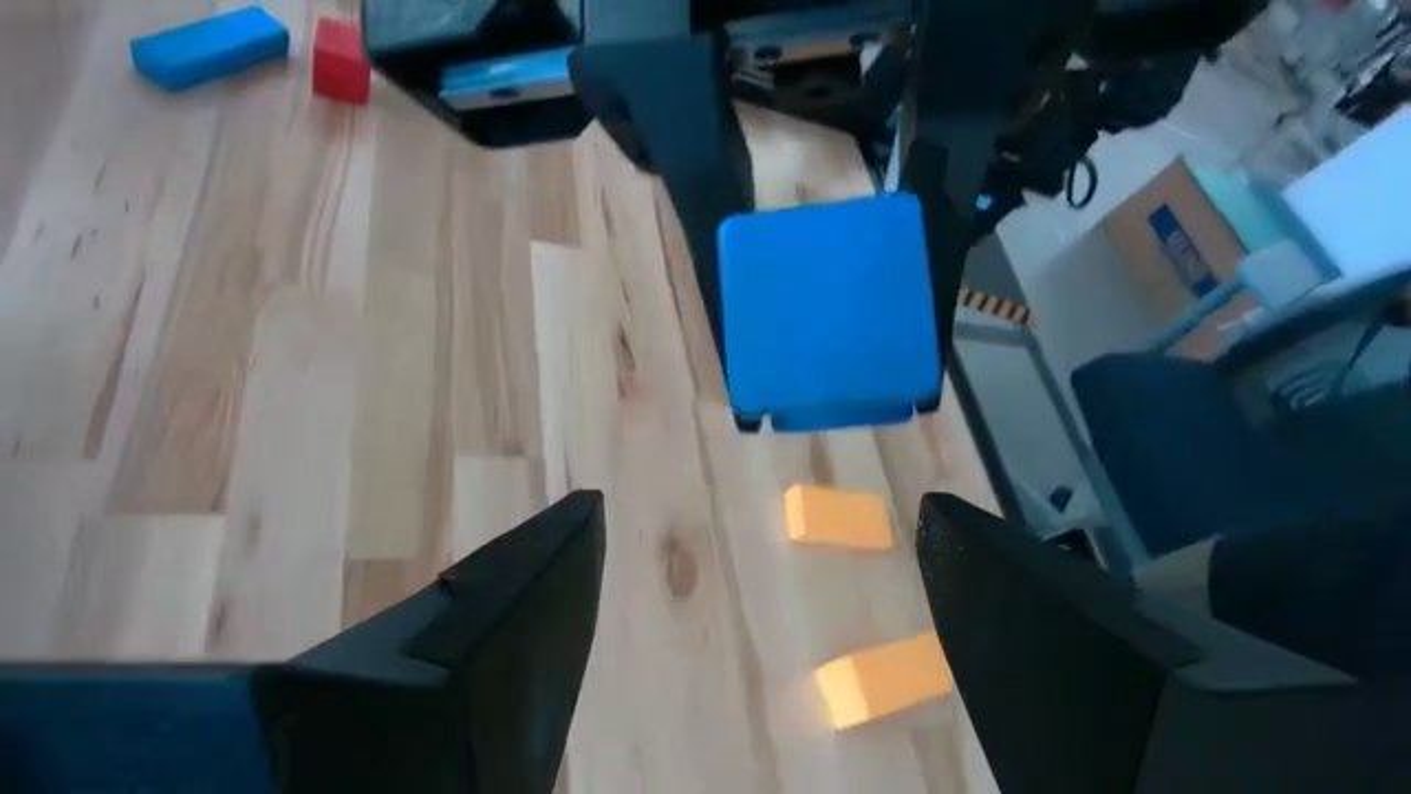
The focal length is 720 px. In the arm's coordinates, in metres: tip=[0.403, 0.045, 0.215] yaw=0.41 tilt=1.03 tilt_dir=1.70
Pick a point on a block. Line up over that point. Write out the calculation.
Block: at (827, 309)
Spot straight below the gripper: (497, 762)
Gap right in the image ≈ -0.004 m
Gap up in the image ≈ 0.024 m
Image right, in the arm's axes = (cos(yaw), sin(yaw)) = (cos(0.41), sin(0.41)) = (0.917, 0.399)
Image up, in the arm's axes = (-sin(yaw), cos(yaw)) = (-0.399, 0.917)
Move = gap right · image right + gap up · image up = -0.004 · (0.917, 0.399) + 0.024 · (-0.399, 0.917) = (-0.013, 0.020) m
Target = tip + move = (0.403, 0.045) + (-0.013, 0.020) = (0.390, 0.065) m
Distance to move = √((-0.013)² + 0.020²) = 0.024 m
Lined up to begin with (within 0.02 m)? 0.024 ≥ 0.02, so no
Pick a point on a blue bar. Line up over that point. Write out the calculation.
Blue bar: at (210, 45)
Spot straight below the gripper: (497, 762)
Gap right in the image ≈ -0.212 m
Gap up in the image ≈ 0.327 m
Image right, in the arm's axes = (cos(yaw), sin(yaw)) = (cos(0.41), sin(0.41)) = (0.917, 0.399)
Image up, in the arm's axes = (-sin(yaw), cos(yaw)) = (-0.399, 0.917)
Move = gap right · image right + gap up · image up = -0.212 · (0.917, 0.399) + 0.327 · (-0.399, 0.917) = (-0.325, 0.215) m
Target = tip + move = (0.403, 0.045) + (-0.325, 0.215) = (0.078, 0.260) m
Distance to move = √((-0.325)² + 0.215²) = 0.390 m
Lined up to begin with (within 0.02 m)? 0.390 ≥ 0.02, so no
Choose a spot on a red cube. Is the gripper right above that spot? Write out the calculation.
Red cube: at (338, 62)
Spot straight below the gripper: (497, 762)
Gap right in the image ≈ -0.154 m
Gap up in the image ≈ 0.342 m
Image right, in the arm's axes = (cos(yaw), sin(yaw)) = (cos(0.41), sin(0.41)) = (0.917, 0.399)
Image up, in the arm's axes = (-sin(yaw), cos(yaw)) = (-0.399, 0.917)
Move = gap right · image right + gap up · image up = -0.154 · (0.917, 0.399) + 0.342 · (-0.399, 0.917) = (-0.278, 0.252) m
Target = tip + move = (0.403, 0.045) + (-0.278, 0.252) = (0.125, 0.297) m
Distance to move = √((-0.278)² + 0.252²) = 0.375 m
Lined up (within 0.02 m)? 0.375 ≥ 0.02, so no
